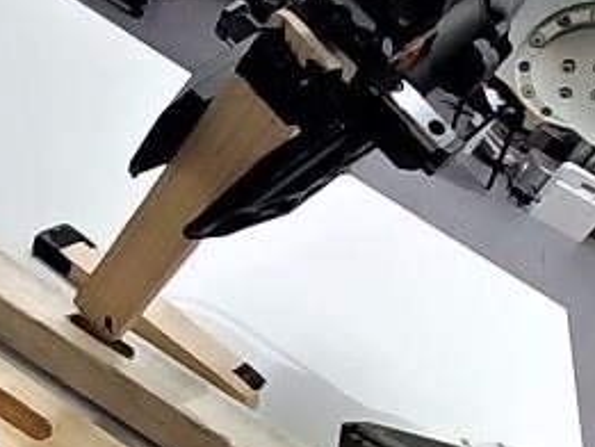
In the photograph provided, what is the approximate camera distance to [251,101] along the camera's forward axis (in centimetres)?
24.4

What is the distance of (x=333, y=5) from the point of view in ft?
0.822

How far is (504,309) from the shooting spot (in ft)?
1.970

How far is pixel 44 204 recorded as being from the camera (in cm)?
37.3

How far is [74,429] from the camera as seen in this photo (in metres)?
0.218

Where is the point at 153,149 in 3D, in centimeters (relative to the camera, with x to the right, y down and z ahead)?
(-5.3, -2.8, 26.2)

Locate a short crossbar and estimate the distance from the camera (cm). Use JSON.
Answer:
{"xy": [201, 199], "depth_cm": 25.1}

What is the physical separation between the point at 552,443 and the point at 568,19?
0.817 feet

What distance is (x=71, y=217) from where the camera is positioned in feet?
1.232

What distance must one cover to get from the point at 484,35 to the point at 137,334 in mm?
174

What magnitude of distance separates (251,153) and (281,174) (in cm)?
1.2

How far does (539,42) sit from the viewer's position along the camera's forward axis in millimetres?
327

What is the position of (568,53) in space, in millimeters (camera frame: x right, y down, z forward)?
(102, -62, 327)

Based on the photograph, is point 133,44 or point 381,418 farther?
point 133,44

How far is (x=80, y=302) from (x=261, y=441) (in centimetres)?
9.1

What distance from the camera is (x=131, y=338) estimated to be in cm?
27.6
